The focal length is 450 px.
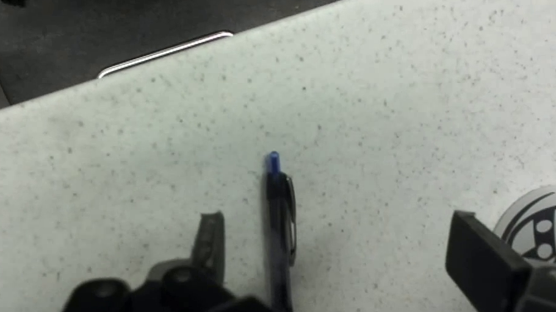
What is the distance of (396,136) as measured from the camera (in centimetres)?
23.7

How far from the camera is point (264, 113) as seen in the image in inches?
8.43

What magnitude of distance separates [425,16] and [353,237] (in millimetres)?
118

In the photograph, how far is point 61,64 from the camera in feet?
2.977

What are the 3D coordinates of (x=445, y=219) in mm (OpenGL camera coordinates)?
(93, -35, -254)

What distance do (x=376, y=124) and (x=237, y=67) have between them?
0.253ft

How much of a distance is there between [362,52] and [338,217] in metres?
0.084

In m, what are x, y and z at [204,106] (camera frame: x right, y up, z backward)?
(-0.034, 0.022, -0.205)

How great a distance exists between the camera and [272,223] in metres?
0.218

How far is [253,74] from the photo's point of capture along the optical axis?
0.210m

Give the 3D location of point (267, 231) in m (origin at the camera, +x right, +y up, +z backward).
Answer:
(-0.006, -0.038, -0.224)

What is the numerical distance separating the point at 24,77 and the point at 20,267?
0.834 meters

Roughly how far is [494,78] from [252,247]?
0.157 meters

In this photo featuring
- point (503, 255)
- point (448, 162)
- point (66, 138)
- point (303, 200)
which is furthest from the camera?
point (448, 162)

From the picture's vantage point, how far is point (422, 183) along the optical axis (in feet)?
0.808

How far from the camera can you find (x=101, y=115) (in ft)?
0.628

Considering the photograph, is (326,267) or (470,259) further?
(326,267)

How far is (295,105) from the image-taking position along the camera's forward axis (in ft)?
0.716

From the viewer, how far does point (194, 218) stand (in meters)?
0.211

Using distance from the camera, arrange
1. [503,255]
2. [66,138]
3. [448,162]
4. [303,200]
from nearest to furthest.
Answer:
[503,255]
[66,138]
[303,200]
[448,162]

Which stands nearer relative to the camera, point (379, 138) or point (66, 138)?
point (66, 138)

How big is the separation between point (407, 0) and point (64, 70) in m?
0.855

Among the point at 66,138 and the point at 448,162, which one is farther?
the point at 448,162
